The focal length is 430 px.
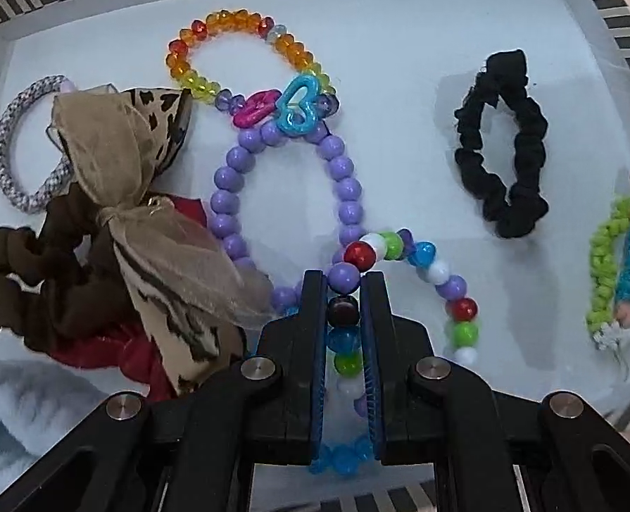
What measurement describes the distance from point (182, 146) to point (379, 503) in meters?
0.149

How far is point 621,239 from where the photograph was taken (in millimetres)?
160

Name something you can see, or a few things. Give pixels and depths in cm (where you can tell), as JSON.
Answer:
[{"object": "striped-rim tray", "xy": [621, 32], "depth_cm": 15.4}, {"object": "grey cord ring", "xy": [10, 153]}, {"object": "brown scrunchie", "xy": [14, 292], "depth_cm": 11.1}, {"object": "multicoloured bead bracelet", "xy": [433, 267]}, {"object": "tan bow", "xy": [134, 172], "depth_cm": 12.9}, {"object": "black scrunchie", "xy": [501, 146], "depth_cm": 16.8}]

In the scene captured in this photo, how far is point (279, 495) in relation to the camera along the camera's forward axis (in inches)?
5.66

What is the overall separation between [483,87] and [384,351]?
10.7cm

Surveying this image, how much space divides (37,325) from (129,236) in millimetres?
43

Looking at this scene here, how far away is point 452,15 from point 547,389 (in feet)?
0.576

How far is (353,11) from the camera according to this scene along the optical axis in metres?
0.177

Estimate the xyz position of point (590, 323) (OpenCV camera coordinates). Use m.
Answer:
(0.116, 0.033, 0.157)

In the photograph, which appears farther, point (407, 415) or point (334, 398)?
point (334, 398)

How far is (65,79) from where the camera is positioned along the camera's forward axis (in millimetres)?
166

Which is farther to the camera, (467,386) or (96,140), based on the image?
(96,140)

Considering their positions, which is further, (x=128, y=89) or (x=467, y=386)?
(x=128, y=89)

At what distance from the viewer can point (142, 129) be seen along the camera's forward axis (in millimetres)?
139

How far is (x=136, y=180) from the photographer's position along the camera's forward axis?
12.9 centimetres

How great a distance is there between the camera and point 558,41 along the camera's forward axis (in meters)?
0.178

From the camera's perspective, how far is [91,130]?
0.428 feet

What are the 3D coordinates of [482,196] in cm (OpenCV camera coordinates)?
(6.5, -2.2, 16.0)
